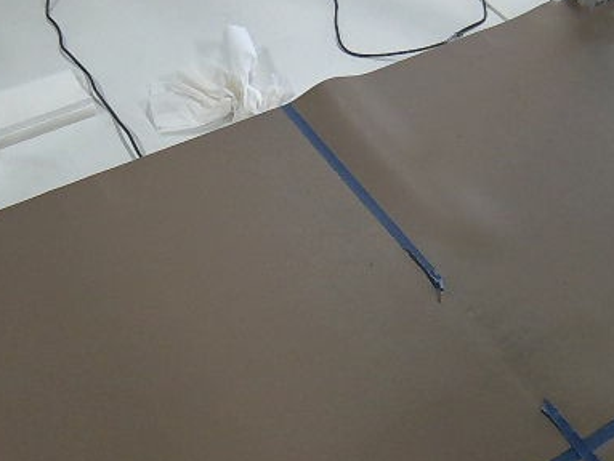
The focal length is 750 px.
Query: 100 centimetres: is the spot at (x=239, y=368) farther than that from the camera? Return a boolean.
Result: false
